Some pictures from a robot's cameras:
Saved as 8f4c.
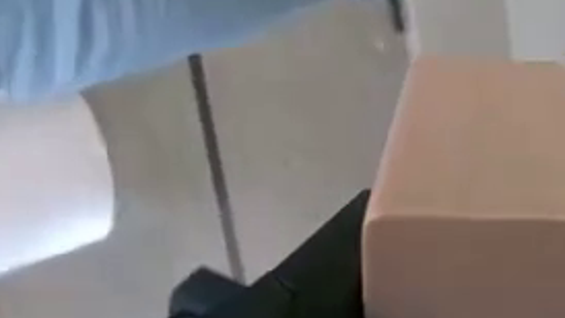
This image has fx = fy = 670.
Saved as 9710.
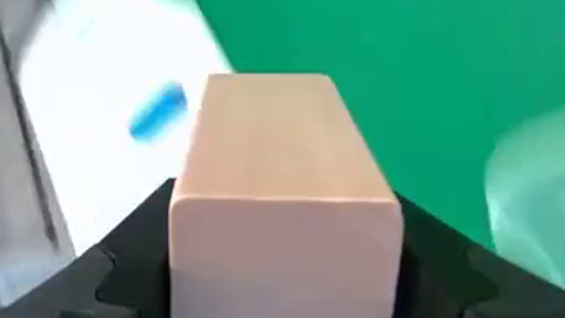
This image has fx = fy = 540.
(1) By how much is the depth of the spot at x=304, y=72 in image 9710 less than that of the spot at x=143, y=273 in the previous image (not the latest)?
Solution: 80.2in
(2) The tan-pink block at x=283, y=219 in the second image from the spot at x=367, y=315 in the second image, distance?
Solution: About 0.7in
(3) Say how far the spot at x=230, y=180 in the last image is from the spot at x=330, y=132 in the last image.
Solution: About 1.1in
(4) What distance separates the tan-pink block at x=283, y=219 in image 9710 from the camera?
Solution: About 2.8in
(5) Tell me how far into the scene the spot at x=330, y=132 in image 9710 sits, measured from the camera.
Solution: About 3.8in
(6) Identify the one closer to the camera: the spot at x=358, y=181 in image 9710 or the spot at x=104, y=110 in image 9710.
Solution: The spot at x=358, y=181 in image 9710
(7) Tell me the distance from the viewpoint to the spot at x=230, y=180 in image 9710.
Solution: About 2.9in
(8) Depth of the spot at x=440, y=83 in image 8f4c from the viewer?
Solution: About 4.7in
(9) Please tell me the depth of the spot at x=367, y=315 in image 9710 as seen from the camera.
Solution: About 3.0in
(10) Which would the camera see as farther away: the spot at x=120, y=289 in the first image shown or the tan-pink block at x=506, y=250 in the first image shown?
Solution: The spot at x=120, y=289 in the first image shown
